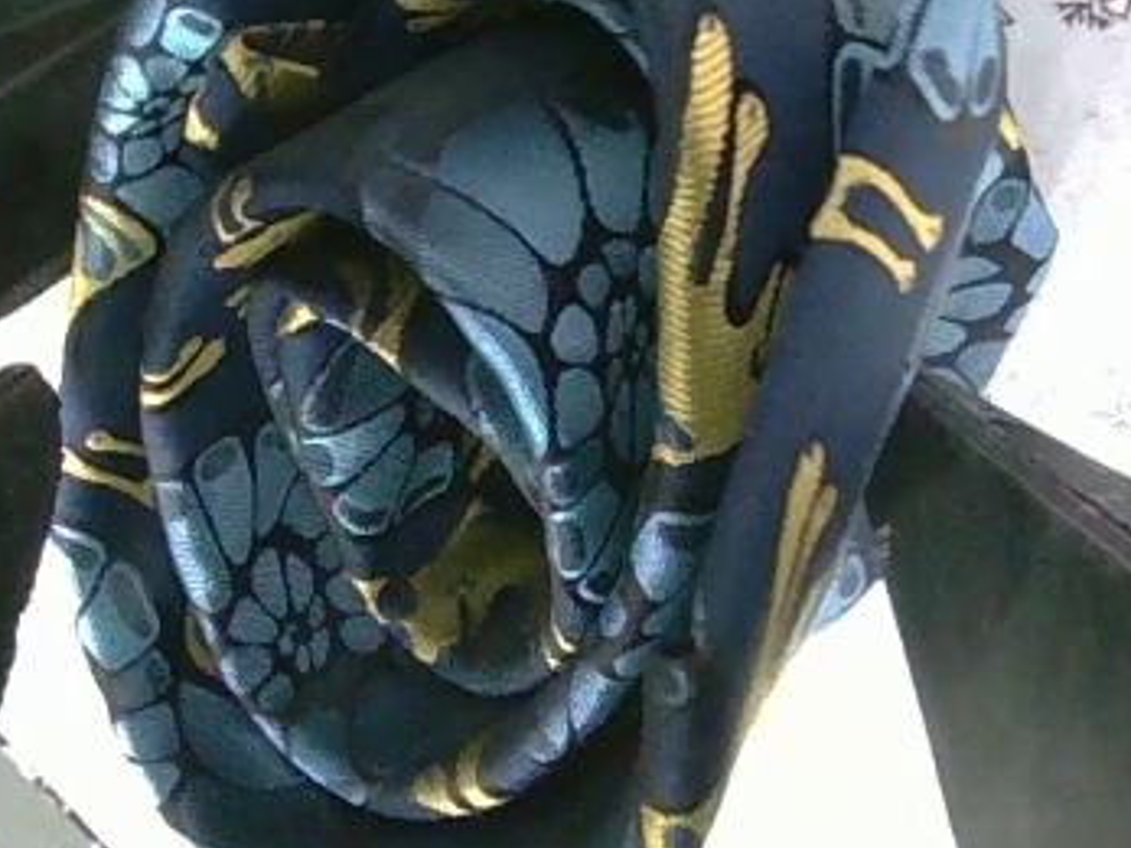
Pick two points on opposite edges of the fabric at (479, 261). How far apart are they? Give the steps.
True size: about 7.1 cm
Edge pixels: (124, 50), (863, 491)
Apparent size = sqrt((863 - 124)^2 + (491 - 50)^2) = 861 px
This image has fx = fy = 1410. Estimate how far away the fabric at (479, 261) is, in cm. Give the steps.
Depth = focal length * true size / apparent size = 1410 * 7.1 / 861 = 11.6 cm
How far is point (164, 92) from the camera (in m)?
0.123
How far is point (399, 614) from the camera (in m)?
0.129
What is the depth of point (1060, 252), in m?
0.158
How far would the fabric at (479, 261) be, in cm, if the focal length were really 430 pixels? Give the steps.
Depth = focal length * true size / apparent size = 430 * 7.1 / 861 = 3.5 cm
